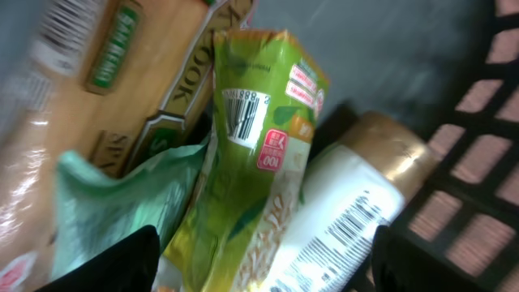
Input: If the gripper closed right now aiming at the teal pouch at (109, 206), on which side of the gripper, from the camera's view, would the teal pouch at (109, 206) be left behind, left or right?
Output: left
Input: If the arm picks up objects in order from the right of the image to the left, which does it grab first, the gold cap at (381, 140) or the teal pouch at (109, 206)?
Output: the gold cap
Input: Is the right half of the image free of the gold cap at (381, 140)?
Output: no
